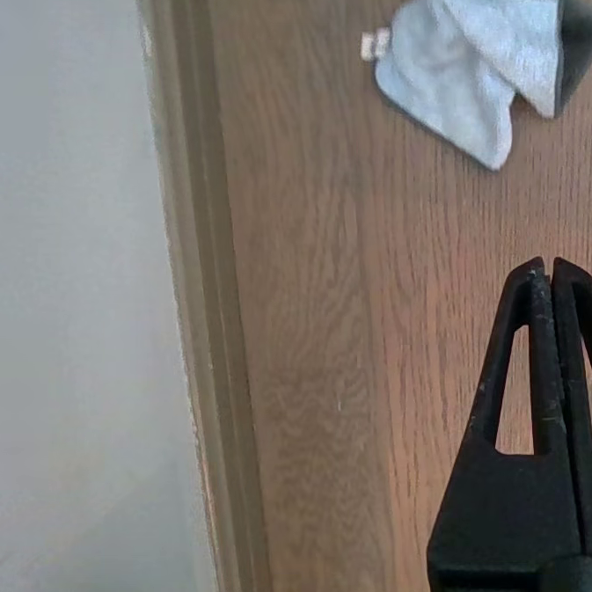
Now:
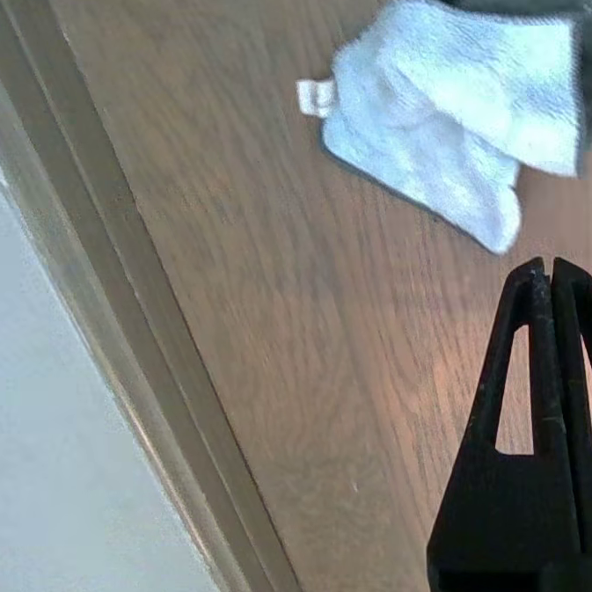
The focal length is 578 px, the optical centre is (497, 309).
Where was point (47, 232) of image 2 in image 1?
[163, 97]
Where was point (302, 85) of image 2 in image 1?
[365, 36]
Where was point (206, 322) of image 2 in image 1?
[247, 222]
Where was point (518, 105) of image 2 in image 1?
[518, 39]
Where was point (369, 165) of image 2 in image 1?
[404, 101]
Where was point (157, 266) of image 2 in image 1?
[222, 166]
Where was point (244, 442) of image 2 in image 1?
[250, 346]
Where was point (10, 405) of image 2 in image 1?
[113, 192]
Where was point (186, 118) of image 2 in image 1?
[275, 52]
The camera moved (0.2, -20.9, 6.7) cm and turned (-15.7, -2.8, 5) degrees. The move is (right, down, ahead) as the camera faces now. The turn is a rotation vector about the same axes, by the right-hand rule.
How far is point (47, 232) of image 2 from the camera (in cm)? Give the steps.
Match in image 1: (163, 97)
Lens distortion: small
Without the rotation = (163, 97) rotated by (15.7, 2.8, -5) degrees = (128, -63)
Shift in y = -63 − 232 = -295 px
Pixels from centre = -63 − 309 = -372 px
Depth = (focal length × move down − pixels from centre × move ahead) / shift = (578 × (-20.9) − (-372) × 6.7) / (-295) = (-12080.2 − (-2492.4)) / (-295) = -9587.8 / (-295) = 32.5 cm
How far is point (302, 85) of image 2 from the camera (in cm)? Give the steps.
Match in image 1: (365, 36)
Lens distortion: small
Without the rotation = (365, 36) rotated by (15.7, 2.8, -5) degrees = (337, -173)
Shift in y = -173 − 85 = -258 px
Pixels from centre = -173 − 309 = -482 px
Depth = (focal length × move down − pixels from centre × move ahead) / shift = (578 × (-20.9) − (-482) × 6.7) / (-258) = (-12080.2 − (-3229.4)) / (-258) = -8850.8 / (-258) = 34.3 cm
